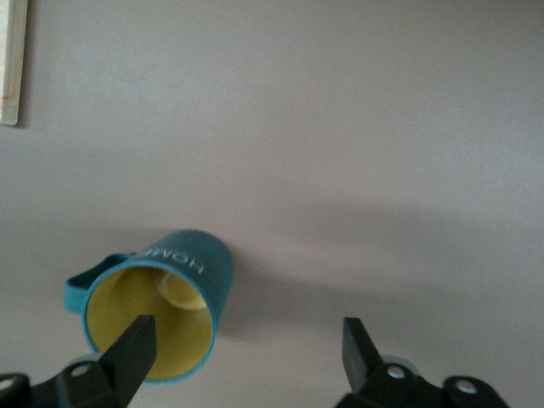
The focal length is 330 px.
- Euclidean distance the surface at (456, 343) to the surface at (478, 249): 0.088 m
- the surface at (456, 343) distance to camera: 0.290 m
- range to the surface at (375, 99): 0.260 m
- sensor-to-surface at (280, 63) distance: 0.258 m
